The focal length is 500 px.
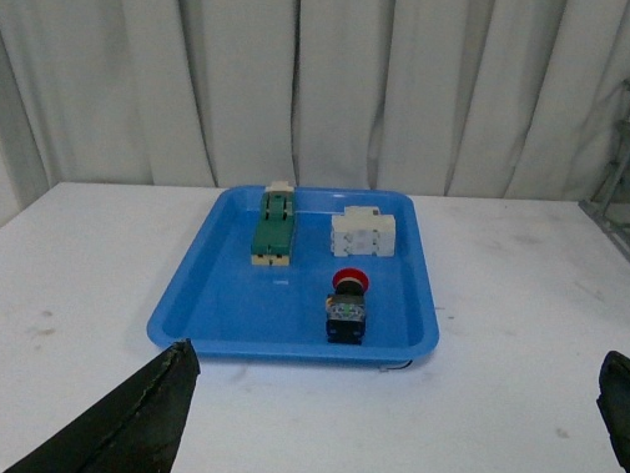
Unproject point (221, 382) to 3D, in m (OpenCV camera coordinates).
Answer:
(-0.081, 0.127, 0.435)

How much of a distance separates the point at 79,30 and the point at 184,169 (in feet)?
0.71

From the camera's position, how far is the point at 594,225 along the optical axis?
0.67 metres

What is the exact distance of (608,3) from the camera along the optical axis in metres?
0.56

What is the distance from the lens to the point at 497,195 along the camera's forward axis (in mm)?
727

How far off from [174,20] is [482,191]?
1.565 ft

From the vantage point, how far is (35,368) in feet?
1.48

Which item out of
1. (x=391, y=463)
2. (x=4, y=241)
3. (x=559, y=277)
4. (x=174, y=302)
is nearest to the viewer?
(x=391, y=463)

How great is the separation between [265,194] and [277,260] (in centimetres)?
10.9

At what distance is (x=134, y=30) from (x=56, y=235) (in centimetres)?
27.5

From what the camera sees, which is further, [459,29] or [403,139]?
[403,139]

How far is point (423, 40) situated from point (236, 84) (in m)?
0.25

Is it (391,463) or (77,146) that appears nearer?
(391,463)

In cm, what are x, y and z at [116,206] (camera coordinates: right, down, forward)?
(-27.8, -4.2, 71.6)

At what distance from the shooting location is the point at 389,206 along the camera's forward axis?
2.187ft

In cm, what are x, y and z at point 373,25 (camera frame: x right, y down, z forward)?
(7.2, -25.8, 60.8)

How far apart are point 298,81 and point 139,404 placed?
2.064 ft

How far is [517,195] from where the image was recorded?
71.9 centimetres

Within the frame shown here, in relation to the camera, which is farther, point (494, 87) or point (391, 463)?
point (494, 87)

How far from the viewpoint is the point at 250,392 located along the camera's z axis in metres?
0.42

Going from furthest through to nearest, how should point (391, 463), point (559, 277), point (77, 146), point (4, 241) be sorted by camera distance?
point (77, 146)
point (4, 241)
point (559, 277)
point (391, 463)

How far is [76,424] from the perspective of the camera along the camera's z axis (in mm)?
75

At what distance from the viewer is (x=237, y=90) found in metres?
0.67
